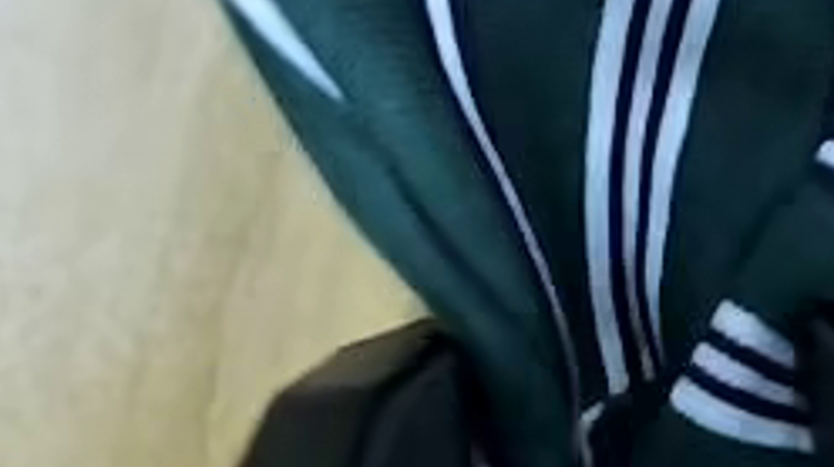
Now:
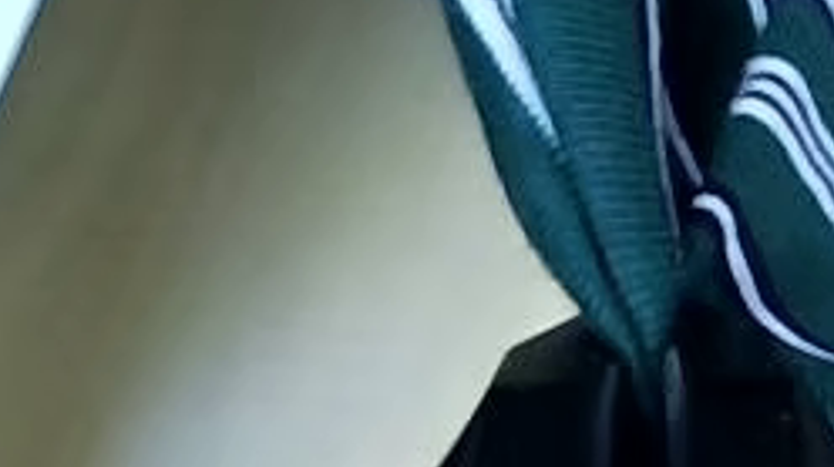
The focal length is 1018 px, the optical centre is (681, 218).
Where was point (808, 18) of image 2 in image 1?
moved
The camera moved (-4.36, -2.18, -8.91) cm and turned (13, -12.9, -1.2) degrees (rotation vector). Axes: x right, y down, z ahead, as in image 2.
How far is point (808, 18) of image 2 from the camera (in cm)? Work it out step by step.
Match in image 1: it moved, so can't triangulate
Estimated depth ≈ 15.2 cm
